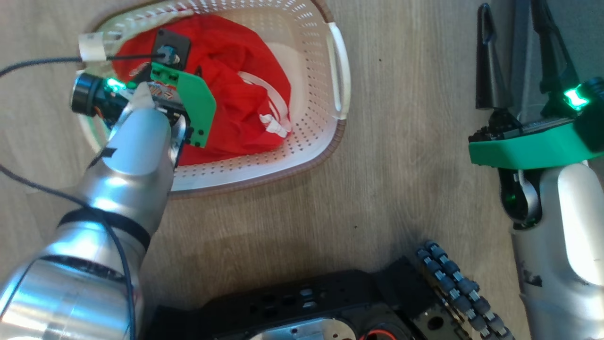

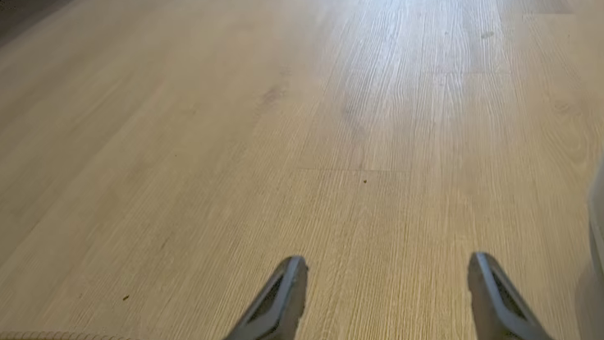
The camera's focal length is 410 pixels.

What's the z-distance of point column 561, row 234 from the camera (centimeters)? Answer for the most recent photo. approximately 46.8 cm
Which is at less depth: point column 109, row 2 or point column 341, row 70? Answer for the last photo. point column 341, row 70
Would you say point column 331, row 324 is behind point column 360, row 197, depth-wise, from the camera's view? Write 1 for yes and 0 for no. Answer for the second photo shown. 0
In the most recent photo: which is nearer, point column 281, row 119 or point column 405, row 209 point column 405, row 209
